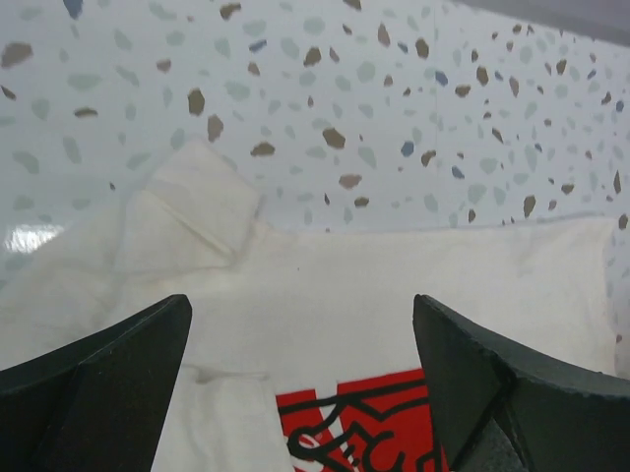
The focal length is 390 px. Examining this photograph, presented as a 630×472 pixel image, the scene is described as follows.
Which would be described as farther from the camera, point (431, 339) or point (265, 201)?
point (265, 201)

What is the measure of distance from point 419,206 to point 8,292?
12.37 inches

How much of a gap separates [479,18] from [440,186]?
0.596 ft

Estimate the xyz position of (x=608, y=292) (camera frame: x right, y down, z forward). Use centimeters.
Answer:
(31.8, 5.9, 41.9)

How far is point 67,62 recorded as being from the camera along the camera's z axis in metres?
0.26

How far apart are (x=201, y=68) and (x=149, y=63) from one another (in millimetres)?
37

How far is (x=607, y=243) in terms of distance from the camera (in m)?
0.42

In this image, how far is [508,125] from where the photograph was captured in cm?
38.5

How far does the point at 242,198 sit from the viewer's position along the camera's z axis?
0.971 ft

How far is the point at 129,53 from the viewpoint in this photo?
0.901 ft

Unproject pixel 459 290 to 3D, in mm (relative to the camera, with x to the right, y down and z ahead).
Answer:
(128, 48, 356)

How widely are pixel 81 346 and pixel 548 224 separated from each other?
0.42 metres

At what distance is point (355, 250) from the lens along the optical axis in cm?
32.4

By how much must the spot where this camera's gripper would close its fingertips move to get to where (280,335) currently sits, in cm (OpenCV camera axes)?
(-2.4, 5.1, 15.1)

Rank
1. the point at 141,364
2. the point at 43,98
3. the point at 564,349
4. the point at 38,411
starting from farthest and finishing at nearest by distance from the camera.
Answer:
the point at 564,349
the point at 43,98
the point at 141,364
the point at 38,411

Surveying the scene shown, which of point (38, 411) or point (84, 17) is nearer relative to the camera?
point (38, 411)

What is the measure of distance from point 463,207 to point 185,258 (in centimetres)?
25.1

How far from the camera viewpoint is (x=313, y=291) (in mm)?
310

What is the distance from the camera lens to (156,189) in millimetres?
276

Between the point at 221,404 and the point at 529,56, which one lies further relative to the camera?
the point at 529,56

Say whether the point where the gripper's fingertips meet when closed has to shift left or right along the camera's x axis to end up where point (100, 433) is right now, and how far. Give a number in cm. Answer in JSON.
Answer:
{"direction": "left", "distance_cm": 4.2}

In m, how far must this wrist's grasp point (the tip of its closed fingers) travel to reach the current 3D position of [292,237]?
0.16

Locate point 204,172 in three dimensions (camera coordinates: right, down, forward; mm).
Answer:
(-88, -50, 288)

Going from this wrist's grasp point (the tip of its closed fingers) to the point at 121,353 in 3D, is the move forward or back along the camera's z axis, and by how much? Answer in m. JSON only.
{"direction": "back", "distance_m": 0.053}

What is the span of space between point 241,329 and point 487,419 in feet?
0.76

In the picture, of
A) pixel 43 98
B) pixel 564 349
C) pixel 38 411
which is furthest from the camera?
pixel 564 349

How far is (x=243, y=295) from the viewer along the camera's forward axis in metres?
0.29
